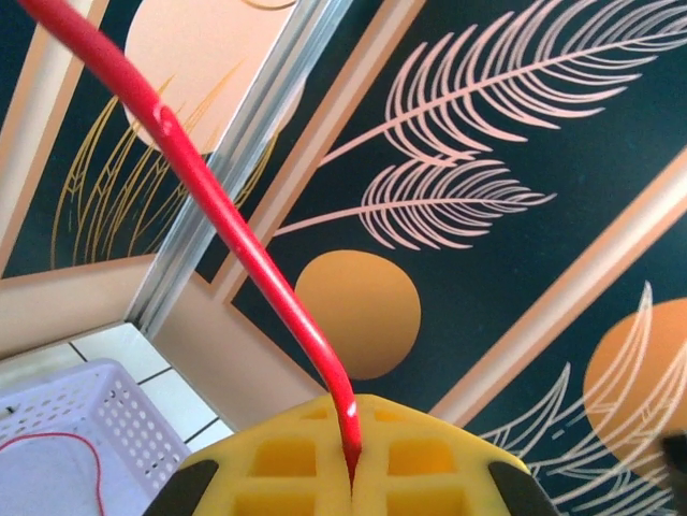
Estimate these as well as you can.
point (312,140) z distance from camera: 0.55 metres.
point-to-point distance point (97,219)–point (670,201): 0.60 metres.
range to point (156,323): 0.67 metres.
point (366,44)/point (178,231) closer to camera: Point (366,44).
